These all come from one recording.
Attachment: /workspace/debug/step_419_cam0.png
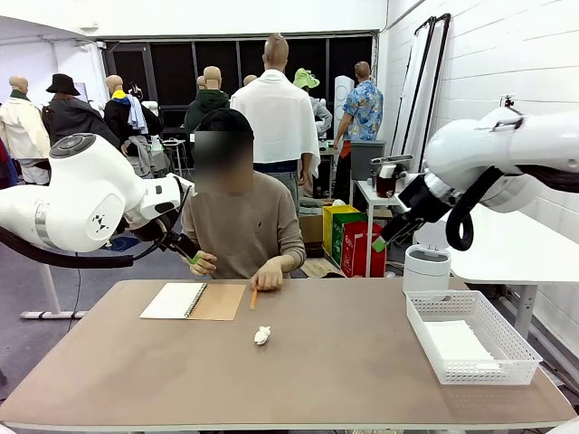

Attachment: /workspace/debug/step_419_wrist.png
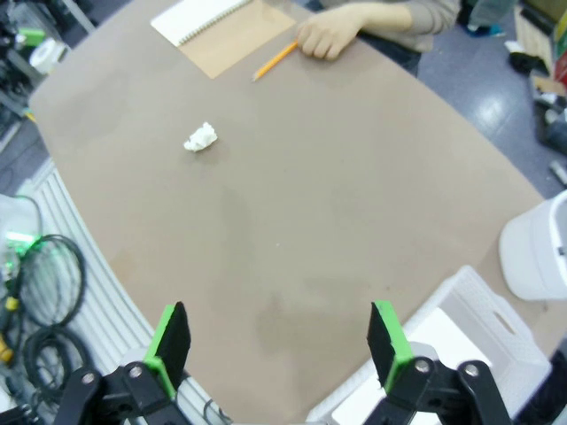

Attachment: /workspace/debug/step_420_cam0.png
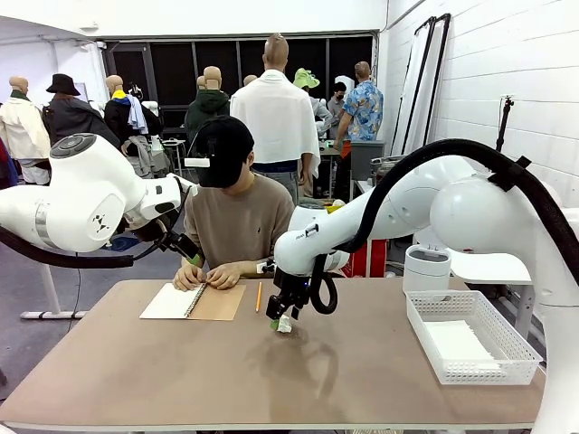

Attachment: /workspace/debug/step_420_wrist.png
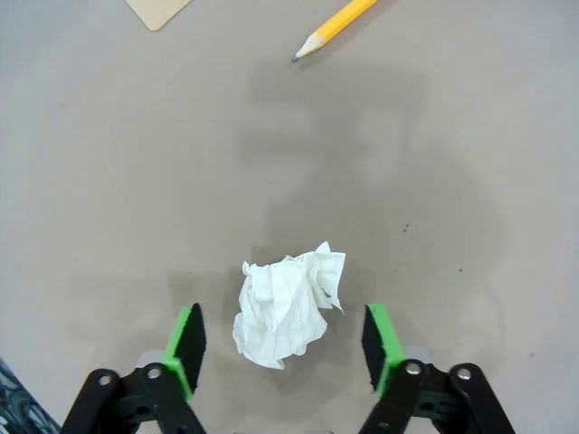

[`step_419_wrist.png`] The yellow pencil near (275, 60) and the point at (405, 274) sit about 41.3 cm from each other.
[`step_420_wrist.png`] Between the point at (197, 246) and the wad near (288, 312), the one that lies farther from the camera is the point at (197, 246).
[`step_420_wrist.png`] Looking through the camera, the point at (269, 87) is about 13.9 cm away.
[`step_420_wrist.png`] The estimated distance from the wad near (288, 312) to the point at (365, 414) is 10.2 cm.
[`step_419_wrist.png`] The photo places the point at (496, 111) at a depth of 139.1 cm.
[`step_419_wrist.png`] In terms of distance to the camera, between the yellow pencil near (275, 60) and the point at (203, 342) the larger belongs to the yellow pencil near (275, 60).
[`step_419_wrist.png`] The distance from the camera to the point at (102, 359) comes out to 57.2 cm.
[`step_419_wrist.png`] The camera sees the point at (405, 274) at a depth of 42.1 cm.
